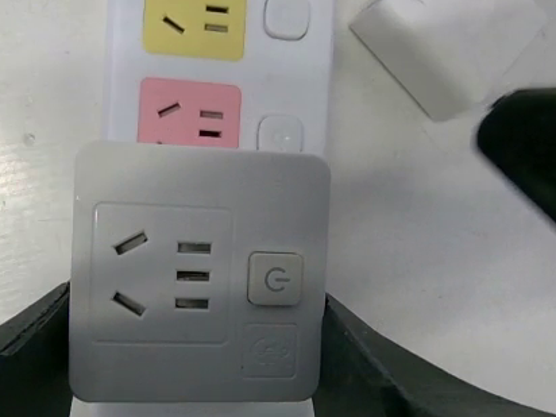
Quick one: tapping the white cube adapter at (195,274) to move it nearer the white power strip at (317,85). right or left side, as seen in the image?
left
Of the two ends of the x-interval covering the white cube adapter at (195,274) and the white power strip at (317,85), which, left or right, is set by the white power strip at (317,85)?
right
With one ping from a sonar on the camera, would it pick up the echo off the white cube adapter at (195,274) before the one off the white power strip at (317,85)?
yes
